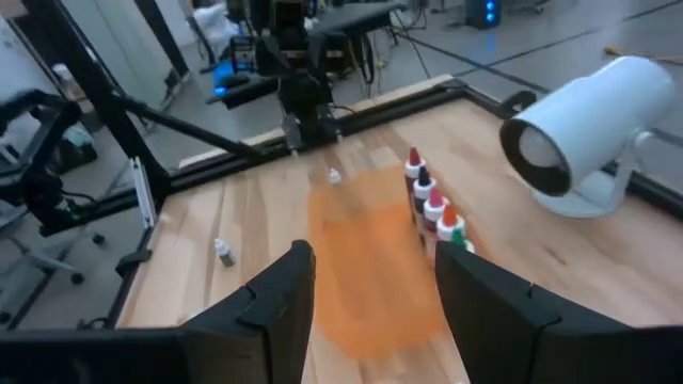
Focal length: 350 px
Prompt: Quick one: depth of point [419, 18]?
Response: 5.05 m

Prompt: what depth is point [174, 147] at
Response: 3.34 m

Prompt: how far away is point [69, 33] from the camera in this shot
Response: 0.58 m

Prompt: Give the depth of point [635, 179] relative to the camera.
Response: 0.44 m

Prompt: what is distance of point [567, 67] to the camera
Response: 2.82 m

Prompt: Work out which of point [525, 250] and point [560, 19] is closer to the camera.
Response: point [525, 250]

